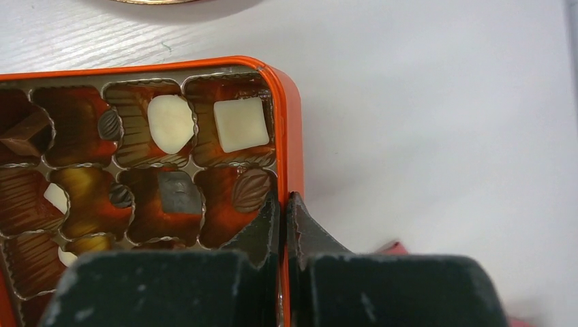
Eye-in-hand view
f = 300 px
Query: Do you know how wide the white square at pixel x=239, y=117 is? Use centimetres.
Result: 2.5 centimetres
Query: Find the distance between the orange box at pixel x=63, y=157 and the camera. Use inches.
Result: 6.7 inches
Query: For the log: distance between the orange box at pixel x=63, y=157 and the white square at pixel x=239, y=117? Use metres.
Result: 0.108 metres
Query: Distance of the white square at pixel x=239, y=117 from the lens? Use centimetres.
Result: 15.3 centimetres
